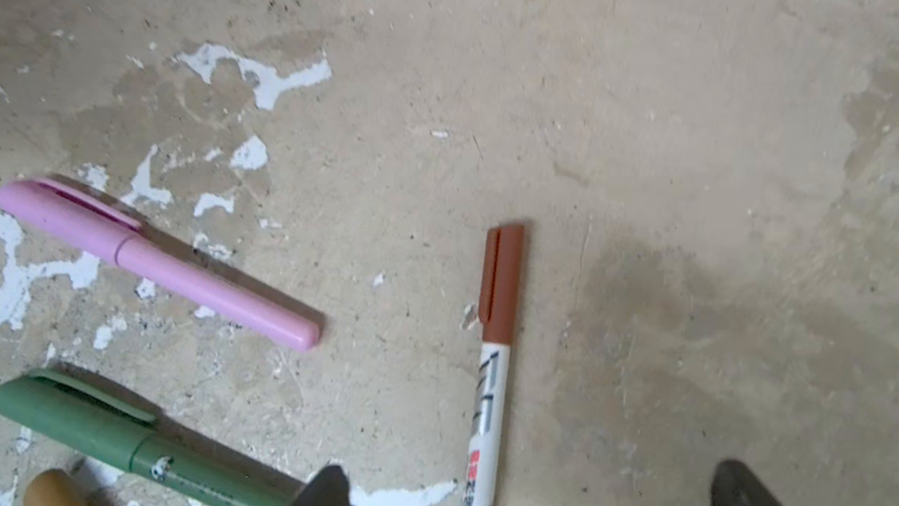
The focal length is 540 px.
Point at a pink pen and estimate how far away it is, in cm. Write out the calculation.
Location: (163, 262)
Opposite edges: (7, 183), (317, 339)
Size in the image = √((317 − 7)² + (339 − 183)²) = 347 px
Actual size ≈ 13.6 cm
Distance from the camera = focal length × actual size / size in the image = 540 × 13.6 / 347 = 21.2 cm
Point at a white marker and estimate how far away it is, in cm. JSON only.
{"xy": [485, 460], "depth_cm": 17.7}
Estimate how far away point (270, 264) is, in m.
0.207
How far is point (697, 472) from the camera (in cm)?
18.2
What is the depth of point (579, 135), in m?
0.218
